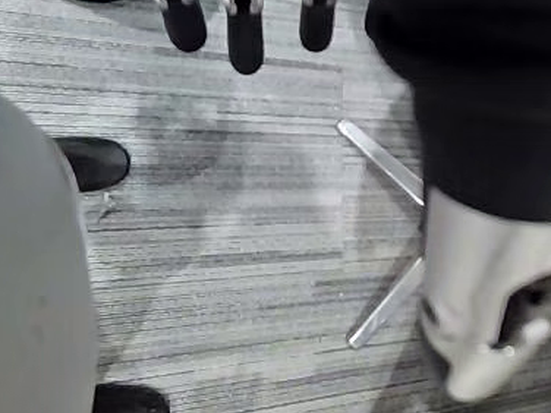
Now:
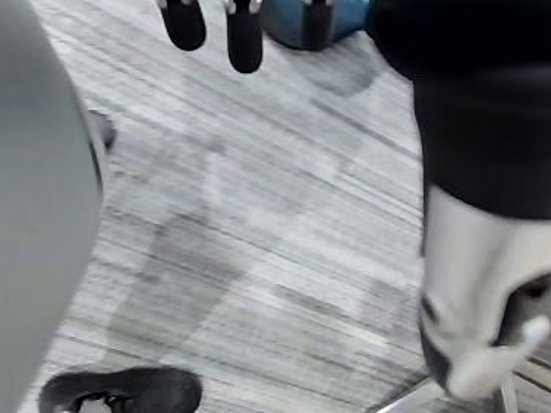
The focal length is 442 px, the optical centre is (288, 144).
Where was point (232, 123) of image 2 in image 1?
[73, 113]
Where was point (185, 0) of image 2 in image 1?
on the gripper
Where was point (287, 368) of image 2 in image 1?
[247, 331]
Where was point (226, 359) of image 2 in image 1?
[175, 350]
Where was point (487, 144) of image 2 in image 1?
on the gripper
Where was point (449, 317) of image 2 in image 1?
on the gripper
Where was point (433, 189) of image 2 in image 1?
on the gripper
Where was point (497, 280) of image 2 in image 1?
on the gripper
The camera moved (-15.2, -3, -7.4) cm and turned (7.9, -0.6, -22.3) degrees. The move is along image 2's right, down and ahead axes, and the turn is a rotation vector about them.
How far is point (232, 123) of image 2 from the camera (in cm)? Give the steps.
In image 1: (73, 113)
Lens distortion: small
With the camera's turn undone = (73, 113) rotated by (-7.9, 0.6, 22.3) degrees = (97, 95)
Shift in x = 97 - 232 = -135 px
Pixels from centre = 97 - 288 = -191 px
Depth = (focal length * move right - pixels from centre * move ahead) / shift = (442 * (-15.2) - (-191) * (-7.4)) / (-135) = (-6718.4 - 1413.4) / (-135) = -8131.8 / (-135) = 60.2 cm
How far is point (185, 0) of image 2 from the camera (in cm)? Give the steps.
In image 1: it moves with the camera, so can't triangulate
Depth ≈ 15.5 cm
